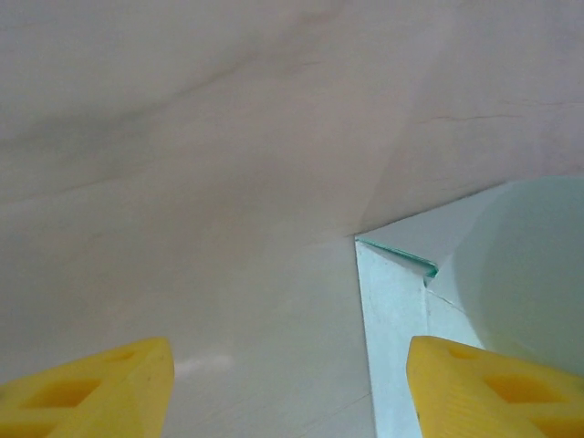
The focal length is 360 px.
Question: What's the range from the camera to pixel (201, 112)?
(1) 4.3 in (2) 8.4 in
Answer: (1) 4.3 in

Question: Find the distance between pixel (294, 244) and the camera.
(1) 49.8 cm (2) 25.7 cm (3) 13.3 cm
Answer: (3) 13.3 cm

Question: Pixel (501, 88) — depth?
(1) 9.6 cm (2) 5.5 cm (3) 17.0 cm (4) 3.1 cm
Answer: (3) 17.0 cm

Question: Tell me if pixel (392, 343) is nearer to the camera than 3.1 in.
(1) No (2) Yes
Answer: (1) No

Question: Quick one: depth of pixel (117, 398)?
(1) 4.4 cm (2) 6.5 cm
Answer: (2) 6.5 cm

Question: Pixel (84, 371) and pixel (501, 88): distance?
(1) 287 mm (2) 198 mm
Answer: (2) 198 mm

